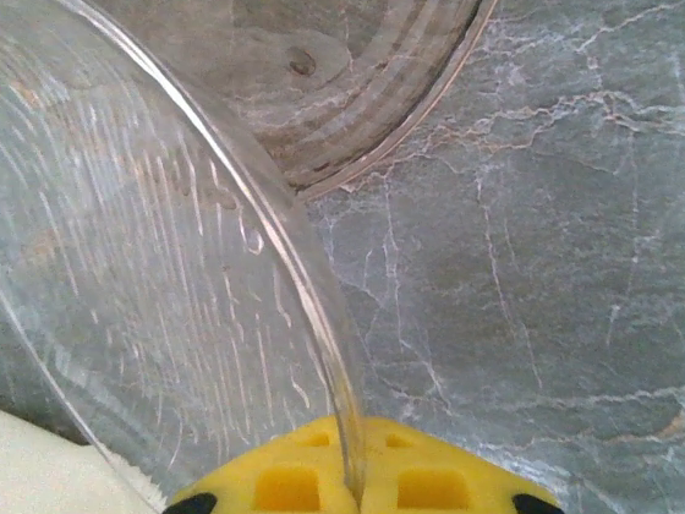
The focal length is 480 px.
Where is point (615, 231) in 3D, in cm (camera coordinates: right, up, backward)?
(5.5, 0.5, -9.3)

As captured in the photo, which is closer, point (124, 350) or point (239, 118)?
point (239, 118)

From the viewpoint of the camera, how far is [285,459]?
0.073 meters

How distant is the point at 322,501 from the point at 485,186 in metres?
0.070

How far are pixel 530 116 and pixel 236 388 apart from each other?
0.358ft

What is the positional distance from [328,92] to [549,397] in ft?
0.284

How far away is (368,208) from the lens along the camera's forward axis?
0.115 m

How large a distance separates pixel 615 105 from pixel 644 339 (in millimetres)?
47

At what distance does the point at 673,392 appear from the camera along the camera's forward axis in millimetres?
94

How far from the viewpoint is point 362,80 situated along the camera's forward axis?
109 millimetres

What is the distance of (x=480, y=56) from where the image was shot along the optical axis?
0.097m

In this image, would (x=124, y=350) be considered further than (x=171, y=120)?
Yes

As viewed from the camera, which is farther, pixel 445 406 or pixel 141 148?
pixel 141 148

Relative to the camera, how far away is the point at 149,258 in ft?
0.485

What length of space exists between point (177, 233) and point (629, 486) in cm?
13.1

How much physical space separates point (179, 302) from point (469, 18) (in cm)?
11.0

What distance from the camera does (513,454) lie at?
0.112 metres

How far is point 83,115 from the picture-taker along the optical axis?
145 mm

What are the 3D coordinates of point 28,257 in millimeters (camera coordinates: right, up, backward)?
(-113, 0, -175)

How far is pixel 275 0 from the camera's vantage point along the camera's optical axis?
114 millimetres

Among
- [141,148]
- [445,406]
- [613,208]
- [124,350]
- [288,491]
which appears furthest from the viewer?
[124,350]

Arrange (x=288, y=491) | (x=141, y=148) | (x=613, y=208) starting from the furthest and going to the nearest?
1. (x=141, y=148)
2. (x=613, y=208)
3. (x=288, y=491)

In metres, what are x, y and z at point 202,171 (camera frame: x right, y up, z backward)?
(-0.037, 0.023, -0.130)
